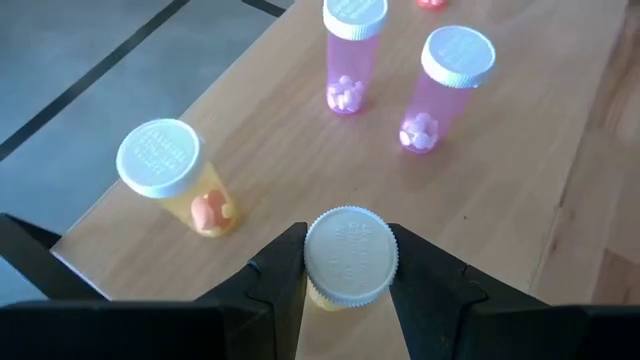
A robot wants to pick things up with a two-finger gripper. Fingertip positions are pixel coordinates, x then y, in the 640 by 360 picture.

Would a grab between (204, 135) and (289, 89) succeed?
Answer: No

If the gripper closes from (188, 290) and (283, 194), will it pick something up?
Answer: No

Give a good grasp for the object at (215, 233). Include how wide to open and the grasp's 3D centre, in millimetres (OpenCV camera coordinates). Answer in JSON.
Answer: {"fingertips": [[140, 233], [239, 152]], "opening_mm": 49, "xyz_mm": [-52, 3, 130]}

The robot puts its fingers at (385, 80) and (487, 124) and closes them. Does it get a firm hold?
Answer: Yes

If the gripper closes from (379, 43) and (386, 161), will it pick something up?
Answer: No

